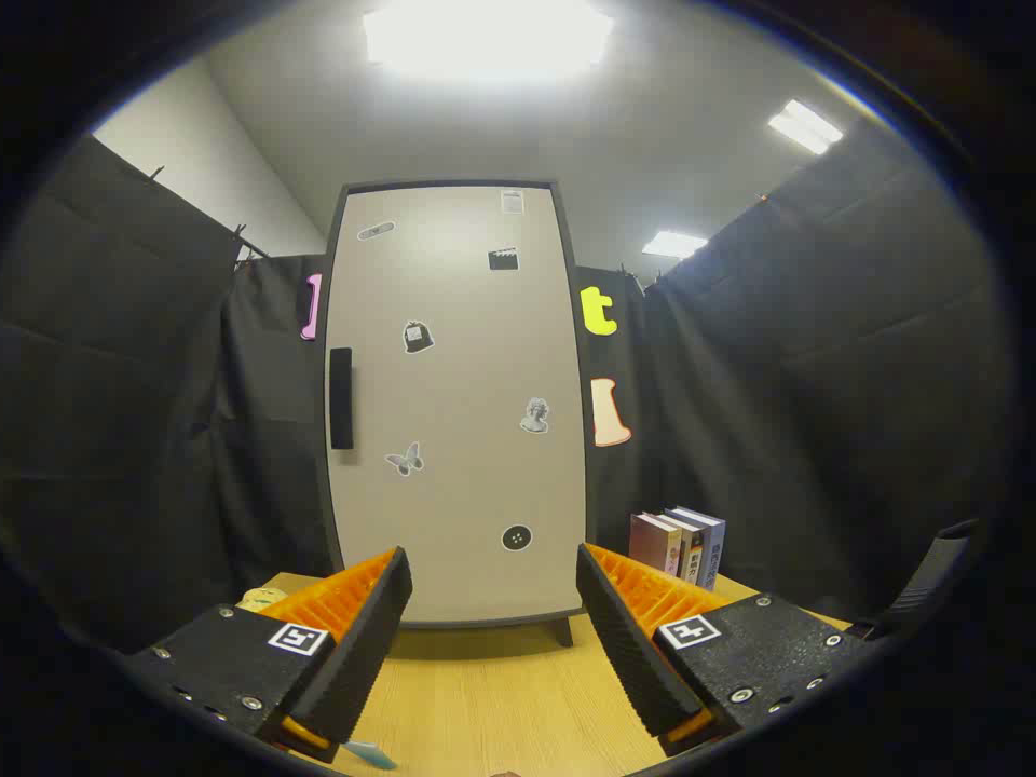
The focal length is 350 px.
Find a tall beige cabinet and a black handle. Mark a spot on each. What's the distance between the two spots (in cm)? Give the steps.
Tall beige cabinet: at (454, 410), depth ≈ 40.6 cm
Black handle: at (341, 397), depth ≈ 38.4 cm
Offset across the image ≈ 13.3 cm
Depth offset = 40.6 - 38.4 = 2.2 cm
Straight-line distance = sqrt(offset across the image^2 + depth offset^2) = sqrt(13.3^2 + 2.2^2) = 13.5 cm
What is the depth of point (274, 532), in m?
0.926
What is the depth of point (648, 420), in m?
1.350
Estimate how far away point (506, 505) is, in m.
0.397
